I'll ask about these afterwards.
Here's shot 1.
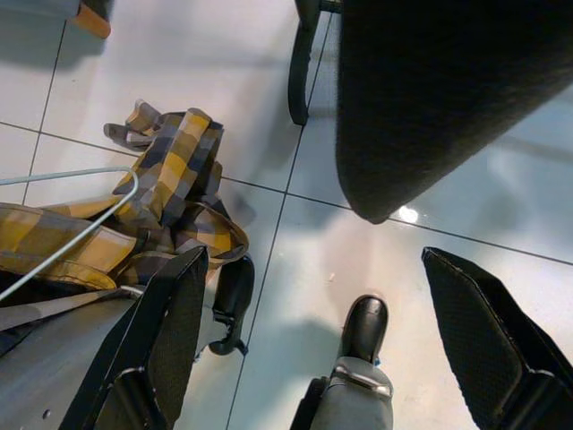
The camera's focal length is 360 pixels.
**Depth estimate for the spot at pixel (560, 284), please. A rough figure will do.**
60 centimeters

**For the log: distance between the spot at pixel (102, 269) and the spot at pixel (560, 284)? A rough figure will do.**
69 centimeters

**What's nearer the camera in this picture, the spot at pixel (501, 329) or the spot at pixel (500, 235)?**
the spot at pixel (501, 329)

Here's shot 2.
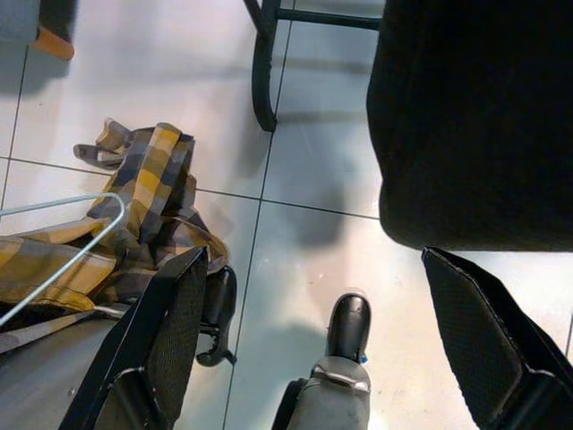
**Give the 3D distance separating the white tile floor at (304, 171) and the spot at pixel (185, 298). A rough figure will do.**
60 centimeters

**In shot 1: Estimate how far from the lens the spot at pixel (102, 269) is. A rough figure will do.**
41 centimeters

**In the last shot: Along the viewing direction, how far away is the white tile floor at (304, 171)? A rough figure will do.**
68 centimeters

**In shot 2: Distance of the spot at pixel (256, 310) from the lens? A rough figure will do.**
68 centimeters

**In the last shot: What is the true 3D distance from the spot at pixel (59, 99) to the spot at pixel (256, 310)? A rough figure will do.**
61 centimeters

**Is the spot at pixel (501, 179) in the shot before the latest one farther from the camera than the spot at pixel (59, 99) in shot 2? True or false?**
false

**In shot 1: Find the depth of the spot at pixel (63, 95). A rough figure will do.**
78 centimeters

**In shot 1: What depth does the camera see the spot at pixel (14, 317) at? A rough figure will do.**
27 centimeters

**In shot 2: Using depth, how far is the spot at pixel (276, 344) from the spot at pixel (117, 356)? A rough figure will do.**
65 centimeters

